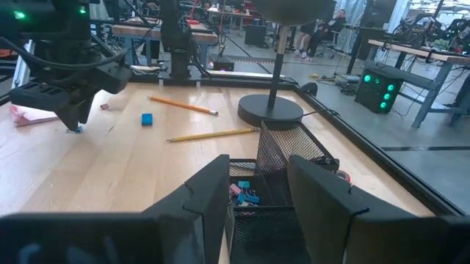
Tell me whether the blue eraser at [147, 119] is left or right of the end effector.
Options: right | left

left

Is the blue eraser at [147, 119] still farther away than 0.2 m along the line the tool tip is pointing?
Options: Yes | No

Yes

